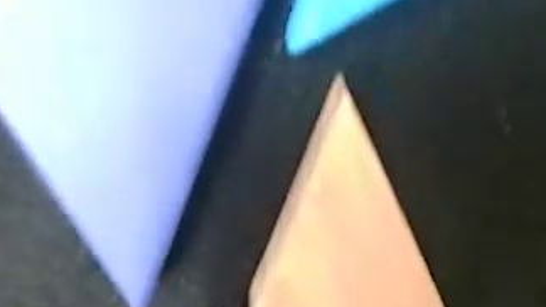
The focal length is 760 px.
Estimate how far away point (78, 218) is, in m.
0.098
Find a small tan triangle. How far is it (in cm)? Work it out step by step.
Pixel: (342, 247)
Edge pixels: (248, 292), (406, 223)
Apparent span = √((406 - 248)² + (292 - 223)²) = 172 px
Physical span ≈ 2.5 cm
Distance from the camera = focal length × physical span / apparent span = 760 × 2.5 / 172 = 11.0 cm
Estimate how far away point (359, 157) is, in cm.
10.0
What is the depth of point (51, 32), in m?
0.085
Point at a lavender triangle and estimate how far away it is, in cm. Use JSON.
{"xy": [125, 76], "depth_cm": 8.8}
